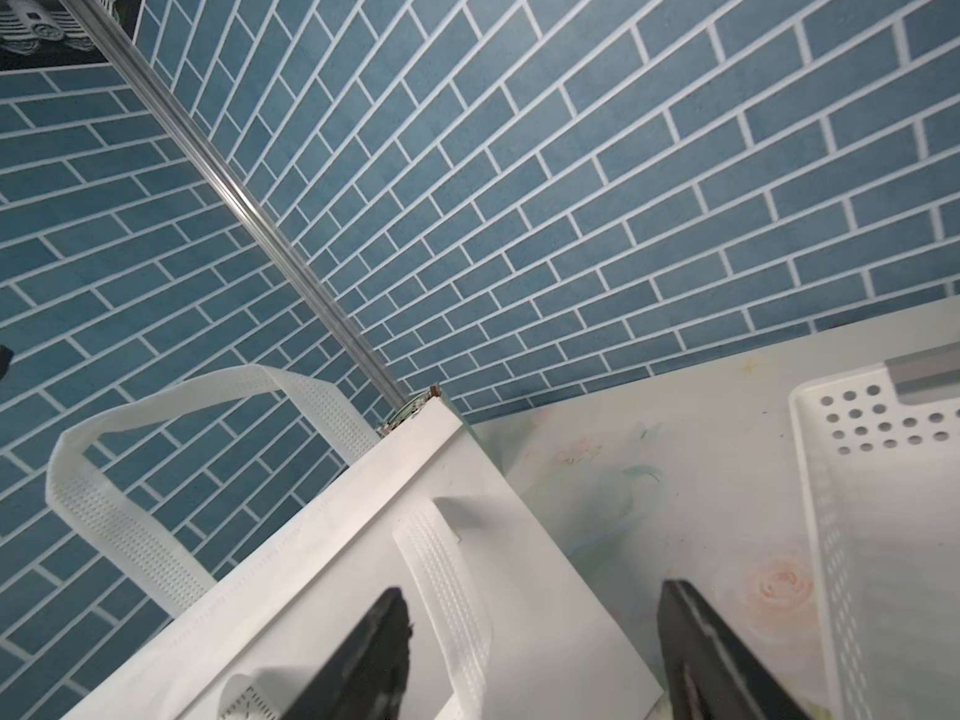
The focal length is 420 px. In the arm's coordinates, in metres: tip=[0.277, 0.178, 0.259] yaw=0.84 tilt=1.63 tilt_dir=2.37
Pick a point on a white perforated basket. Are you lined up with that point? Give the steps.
White perforated basket: pixel (954, 421)
Going straight down, the gripper lands: below the image
Gap right in the image ≈ 0.226 m
Gap up in the image ≈ 0.196 m
Image right, in the arm's axes = (cos(yaw), sin(yaw)) = (cos(0.84), sin(0.84)) = (0.667, 0.745)
Image up, in the arm's axes = (-sin(yaw), cos(yaw)) = (-0.745, 0.667)
Move = gap right × image right + gap up × image up = 0.226 × (0.667, 0.745) + 0.196 × (-0.745, 0.667) = (0.005, 0.299) m
Goal = tip + move = (0.277, 0.178) + (0.005, 0.299) = (0.282, 0.477) m
Length of the move = √(0.005² + 0.299²) = 0.299 m
Lined up (within 0.02 m)? 0.299 ≥ 0.02, so no
